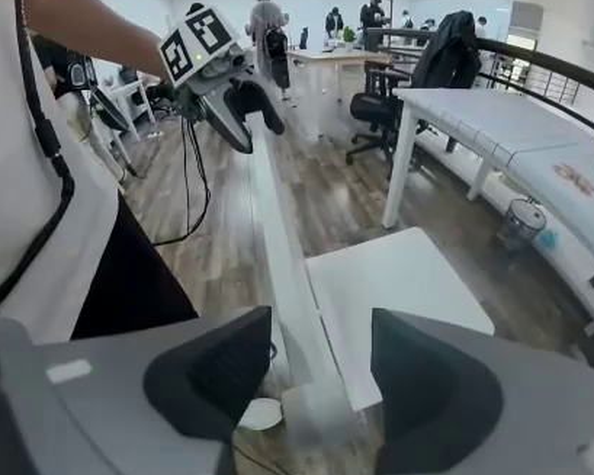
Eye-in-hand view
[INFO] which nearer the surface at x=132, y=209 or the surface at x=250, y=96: The surface at x=250, y=96.
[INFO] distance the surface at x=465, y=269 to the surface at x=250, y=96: 1238 millimetres.
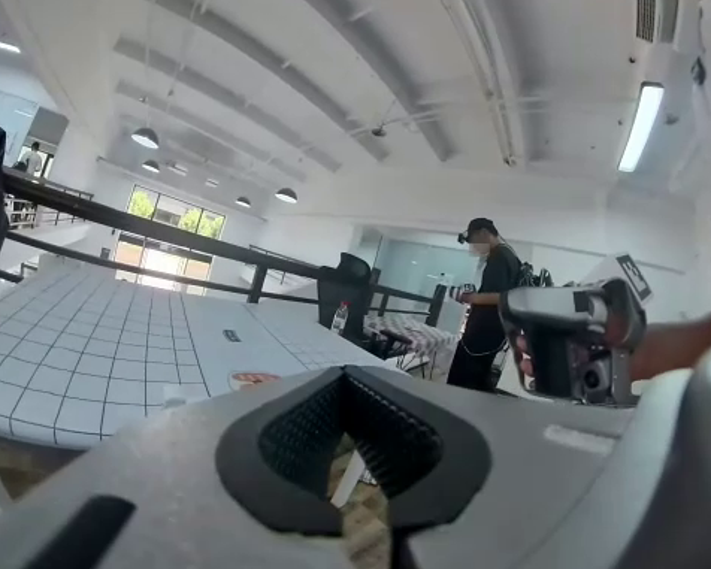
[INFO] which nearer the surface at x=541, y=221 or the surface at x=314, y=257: The surface at x=541, y=221.
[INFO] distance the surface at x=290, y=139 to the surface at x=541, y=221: 4939 millimetres.
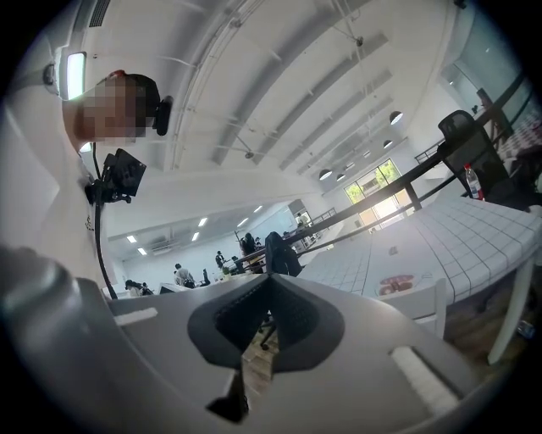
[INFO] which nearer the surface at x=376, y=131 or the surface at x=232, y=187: The surface at x=232, y=187.
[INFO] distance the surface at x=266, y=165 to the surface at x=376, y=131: 5279 millimetres.
